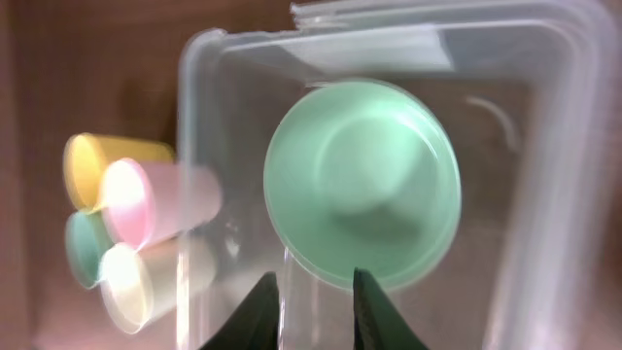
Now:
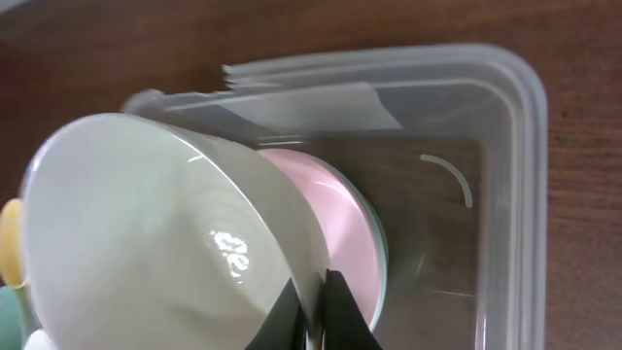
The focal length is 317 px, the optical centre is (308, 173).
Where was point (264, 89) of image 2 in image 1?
[327, 30]
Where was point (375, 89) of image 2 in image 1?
[439, 31]
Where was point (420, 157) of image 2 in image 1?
[466, 100]
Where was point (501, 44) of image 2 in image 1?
out of view
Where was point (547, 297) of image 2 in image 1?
[577, 233]
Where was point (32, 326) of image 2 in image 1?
[107, 243]
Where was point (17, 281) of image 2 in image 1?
[89, 206]
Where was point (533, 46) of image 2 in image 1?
out of view
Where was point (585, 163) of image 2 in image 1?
out of view
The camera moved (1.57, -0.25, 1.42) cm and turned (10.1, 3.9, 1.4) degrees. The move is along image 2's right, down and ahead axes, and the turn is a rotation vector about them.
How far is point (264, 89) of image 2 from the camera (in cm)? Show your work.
Same point in image 1: (327, 30)
Lens distortion: small
Corrected for the turn = (327, 30) rotated by (-10.1, -3.9, -1.4) degrees = (302, 93)
Parallax in x = 302 - 264 = 38 px
Pixels from centre = 302 - 308 = -6 px
Depth = (focal length · move right - pixels from centre · move ahead) / parallax = (317 · 1.57 - (-6) · 1.42) / 38 = (497.69 - (-8.52)) / 38 = 506.21 / 38 = 13.3 cm
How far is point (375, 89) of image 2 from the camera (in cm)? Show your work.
Same point in image 1: (439, 31)
Lens distortion: small
Corrected for the turn = (439, 31) rotated by (-10.1, -3.9, -1.4) degrees = (405, 94)
Parallax in x = 405 - 375 = 30 px
Pixels from centre = 405 - 308 = 97 px
Depth = (focal length · move right - pixels from centre · move ahead) / parallax = (317 · 1.57 - 97 · 1.42) / 30 = (497.69 - 137.74) / 30 = 359.95 / 30 = 12.0 cm
